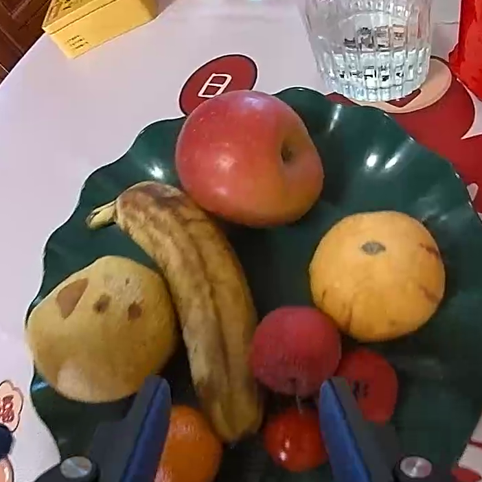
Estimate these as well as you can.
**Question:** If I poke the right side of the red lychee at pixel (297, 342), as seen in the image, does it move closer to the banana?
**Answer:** yes

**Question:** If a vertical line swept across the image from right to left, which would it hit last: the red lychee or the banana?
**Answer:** the banana

